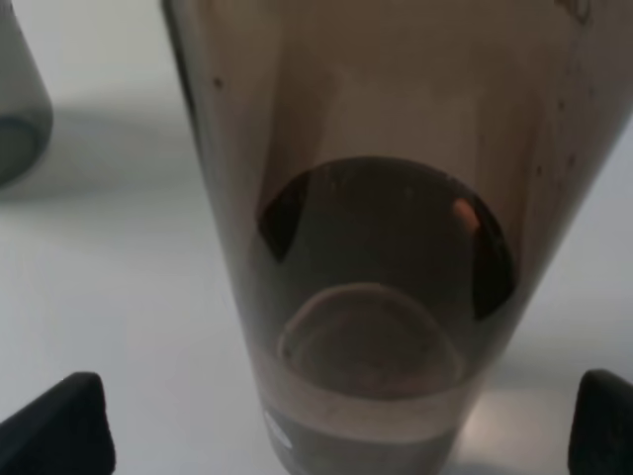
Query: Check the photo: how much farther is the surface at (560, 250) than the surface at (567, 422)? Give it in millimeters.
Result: 37
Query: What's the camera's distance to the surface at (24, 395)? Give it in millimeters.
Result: 190
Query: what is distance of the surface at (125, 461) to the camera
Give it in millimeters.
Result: 179
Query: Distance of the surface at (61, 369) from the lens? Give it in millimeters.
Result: 195
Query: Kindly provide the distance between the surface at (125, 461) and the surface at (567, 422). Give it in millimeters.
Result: 134
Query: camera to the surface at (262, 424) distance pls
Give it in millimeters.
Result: 187
